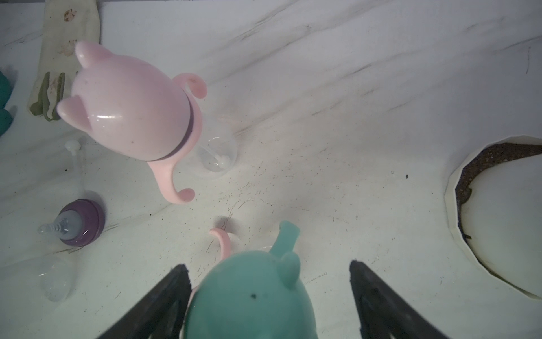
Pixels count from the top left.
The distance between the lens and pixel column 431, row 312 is 0.222 metres.
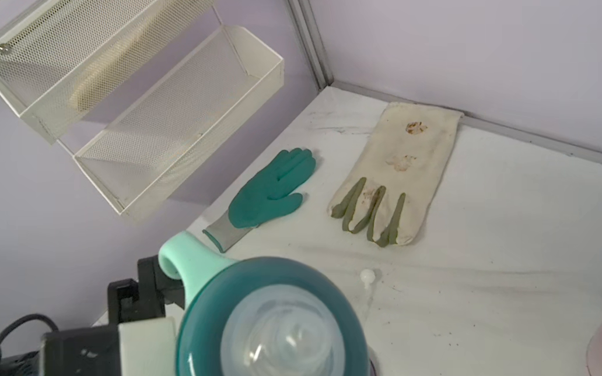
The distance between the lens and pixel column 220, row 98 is 0.689 metres.
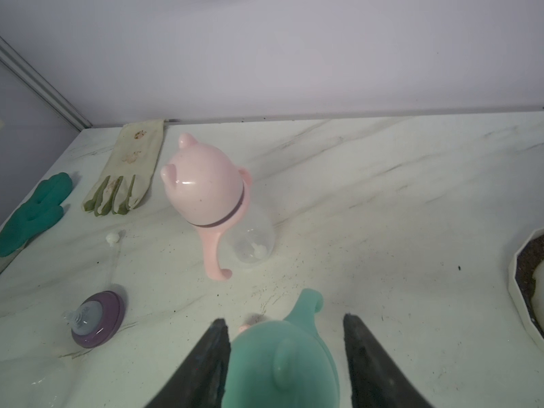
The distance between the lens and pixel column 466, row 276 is 0.255 metres.
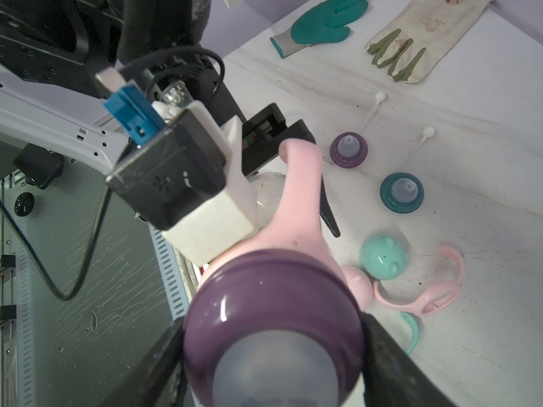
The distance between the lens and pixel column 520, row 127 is 0.388 metres.
